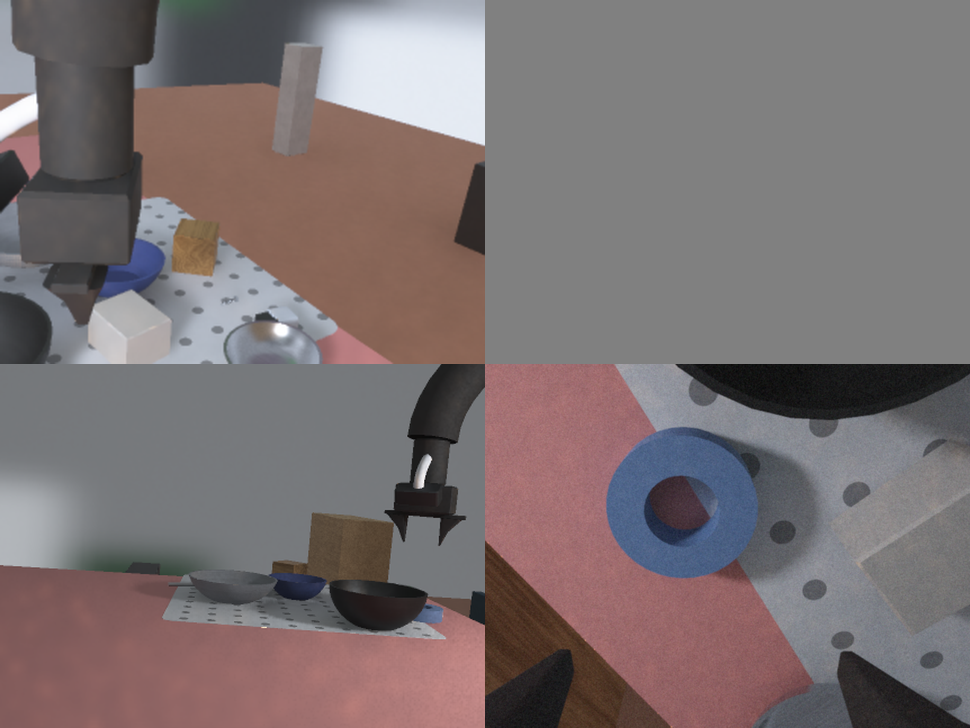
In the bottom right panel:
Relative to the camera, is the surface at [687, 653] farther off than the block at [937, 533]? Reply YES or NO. YES
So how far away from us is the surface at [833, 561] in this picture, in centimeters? 20.7
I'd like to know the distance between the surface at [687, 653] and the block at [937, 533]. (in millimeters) 139
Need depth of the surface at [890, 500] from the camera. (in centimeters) 17.7
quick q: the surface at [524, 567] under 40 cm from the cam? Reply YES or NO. YES
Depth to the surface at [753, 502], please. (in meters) 0.171
